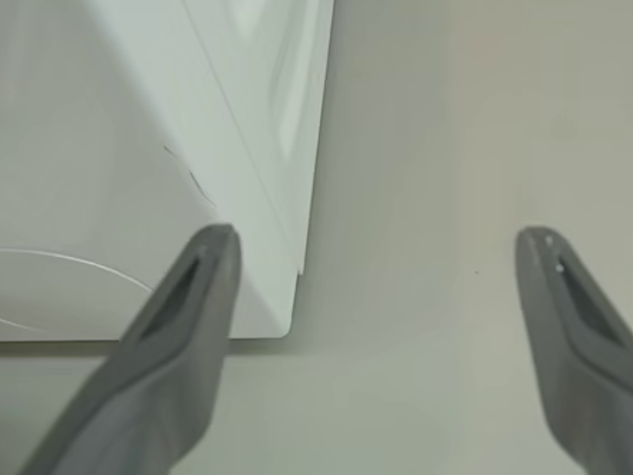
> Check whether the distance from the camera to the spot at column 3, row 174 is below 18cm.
No.
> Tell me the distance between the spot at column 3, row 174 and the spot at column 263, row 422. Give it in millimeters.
209mm
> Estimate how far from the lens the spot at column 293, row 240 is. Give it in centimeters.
Around 42.2cm.
